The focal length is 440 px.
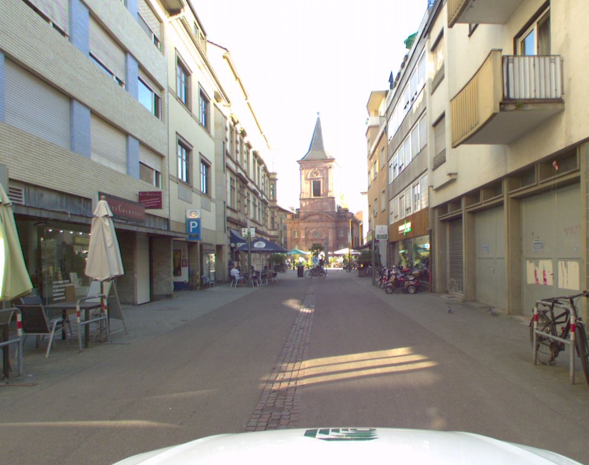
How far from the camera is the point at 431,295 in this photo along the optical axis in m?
17.4

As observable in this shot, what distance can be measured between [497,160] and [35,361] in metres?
11.3

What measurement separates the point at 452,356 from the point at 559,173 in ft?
16.1

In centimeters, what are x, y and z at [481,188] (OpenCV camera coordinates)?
(585, -133, 1325)

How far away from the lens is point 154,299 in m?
19.0

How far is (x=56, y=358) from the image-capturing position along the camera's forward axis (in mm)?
7523

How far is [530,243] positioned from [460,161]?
4.89m

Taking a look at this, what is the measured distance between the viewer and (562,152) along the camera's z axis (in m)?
8.64

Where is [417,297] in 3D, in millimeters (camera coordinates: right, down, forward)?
(4995, 2590, 17131)

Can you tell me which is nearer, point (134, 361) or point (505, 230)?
point (134, 361)

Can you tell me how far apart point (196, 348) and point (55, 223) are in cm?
582

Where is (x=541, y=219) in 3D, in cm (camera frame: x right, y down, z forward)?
(604, -32, 1023)

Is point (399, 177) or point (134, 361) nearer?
point (134, 361)

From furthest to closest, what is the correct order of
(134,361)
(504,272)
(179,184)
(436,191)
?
(179,184)
(436,191)
(504,272)
(134,361)

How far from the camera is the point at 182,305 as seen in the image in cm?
1602

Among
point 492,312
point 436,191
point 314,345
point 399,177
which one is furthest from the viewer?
point 399,177

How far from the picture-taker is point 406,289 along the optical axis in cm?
1920

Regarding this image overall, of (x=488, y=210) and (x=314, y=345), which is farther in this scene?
(x=488, y=210)

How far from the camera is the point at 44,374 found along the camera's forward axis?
6487 millimetres

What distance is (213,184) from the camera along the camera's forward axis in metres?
27.8

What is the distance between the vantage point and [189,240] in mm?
21960

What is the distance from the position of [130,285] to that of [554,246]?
519 inches

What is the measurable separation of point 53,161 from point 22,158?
45.2 inches
